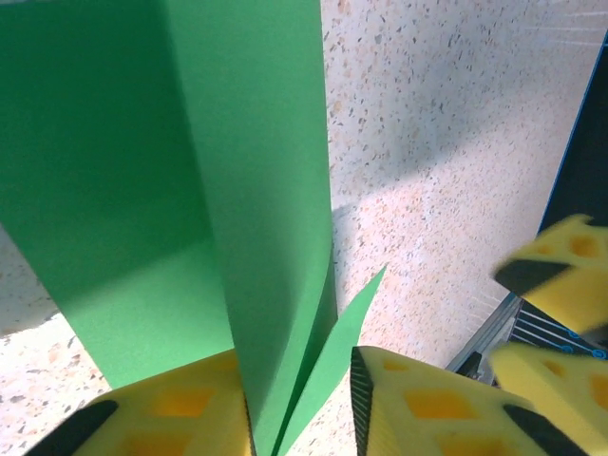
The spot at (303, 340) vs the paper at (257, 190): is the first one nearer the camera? no
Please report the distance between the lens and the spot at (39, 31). 7.0 centimetres
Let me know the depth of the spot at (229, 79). 9.8 centimetres
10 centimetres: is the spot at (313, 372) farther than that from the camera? yes
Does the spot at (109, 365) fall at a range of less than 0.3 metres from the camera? yes
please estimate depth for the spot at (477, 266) 36.3 centimetres
